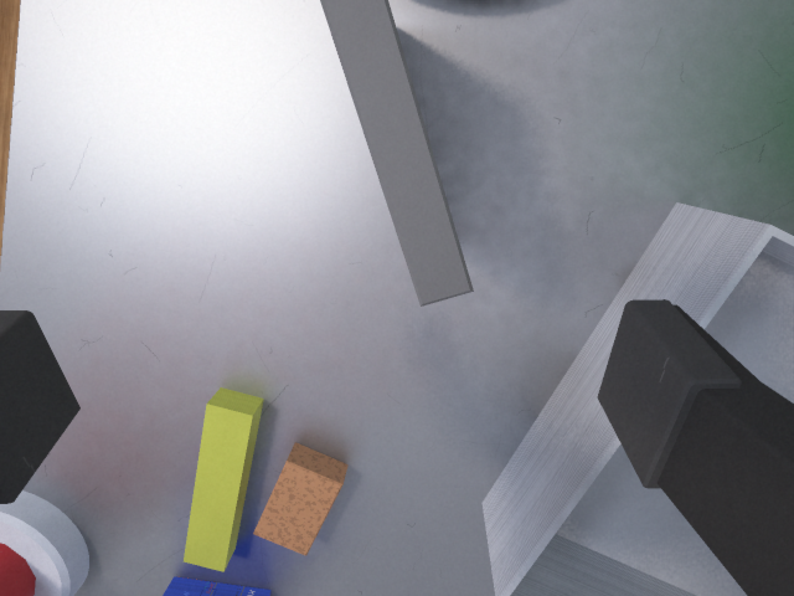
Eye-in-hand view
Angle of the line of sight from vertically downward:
18°
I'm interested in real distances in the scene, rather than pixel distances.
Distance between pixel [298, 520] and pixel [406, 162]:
9 inches
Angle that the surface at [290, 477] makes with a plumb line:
90°
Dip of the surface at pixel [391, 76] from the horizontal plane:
0°
